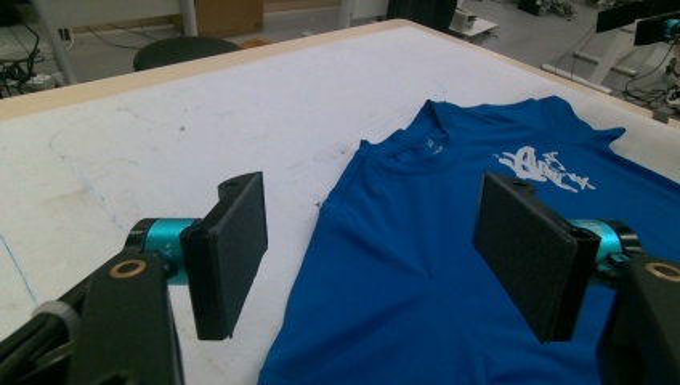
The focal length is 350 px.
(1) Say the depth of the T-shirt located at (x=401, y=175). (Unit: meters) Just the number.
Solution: 0.304
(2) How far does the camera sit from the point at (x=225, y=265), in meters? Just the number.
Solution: 0.075
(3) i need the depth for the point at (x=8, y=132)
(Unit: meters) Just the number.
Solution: 0.286
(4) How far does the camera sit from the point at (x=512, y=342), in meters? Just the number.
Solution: 0.202
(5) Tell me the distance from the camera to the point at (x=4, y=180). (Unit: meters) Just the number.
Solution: 0.247
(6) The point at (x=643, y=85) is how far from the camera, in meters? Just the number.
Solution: 2.458
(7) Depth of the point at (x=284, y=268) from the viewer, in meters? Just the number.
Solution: 0.223
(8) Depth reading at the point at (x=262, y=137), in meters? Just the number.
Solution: 0.329
